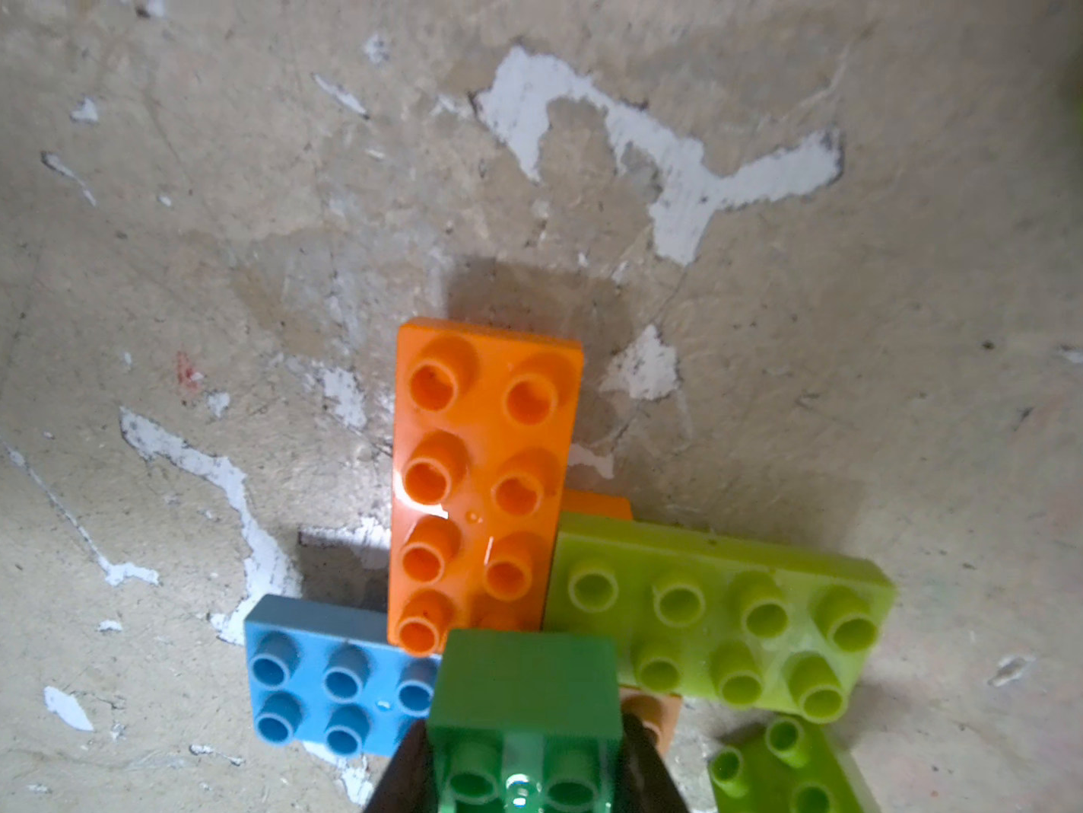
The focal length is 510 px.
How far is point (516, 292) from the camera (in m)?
0.100
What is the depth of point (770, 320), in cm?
9.8
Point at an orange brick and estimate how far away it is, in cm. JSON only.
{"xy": [487, 385], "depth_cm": 8.7}
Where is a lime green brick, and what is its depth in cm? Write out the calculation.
Location: (741, 623)
Opposite edges: (549, 589), (871, 646)
Apparent span = sqrt((871 - 549)^2 + (646 - 589)^2) = 327 px
Actual span: about 6.1 cm
Distance from the camera = focal length * actual span / apparent span = 510 * 6.1 / 327 = 9.5 cm
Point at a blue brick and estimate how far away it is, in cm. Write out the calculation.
Location: (340, 690)
Opposite edges: (325, 744), (347, 607)
Apparent span = sqrt((347 - 325)^2 + (744 - 607)^2) = 139 px
Actual span: about 3.0 cm
Distance from the camera = focal length * actual span / apparent span = 510 * 3.0 / 139 = 11.0 cm
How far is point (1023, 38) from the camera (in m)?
0.080
